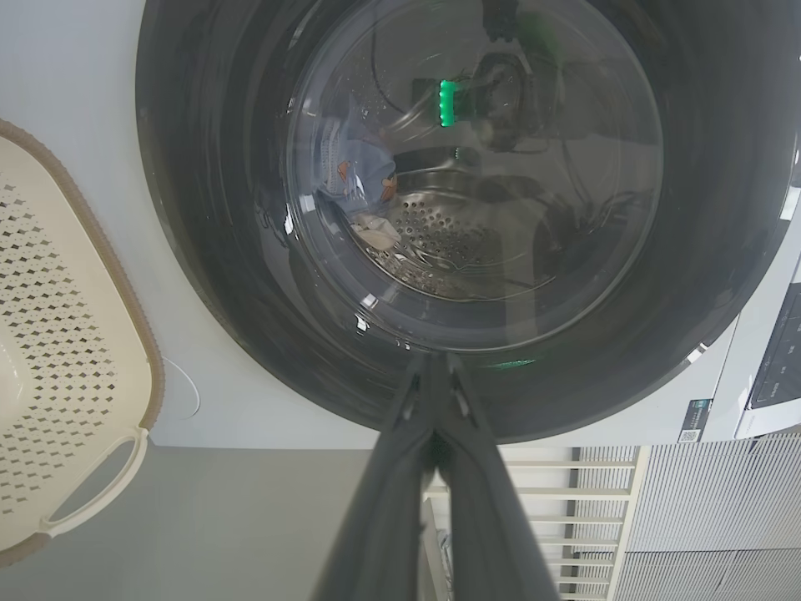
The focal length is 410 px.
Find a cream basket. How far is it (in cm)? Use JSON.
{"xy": [36, 360], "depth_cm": 37.8}
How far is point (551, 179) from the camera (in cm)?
32.3
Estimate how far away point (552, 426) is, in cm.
37.4
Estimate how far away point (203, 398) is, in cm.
45.2
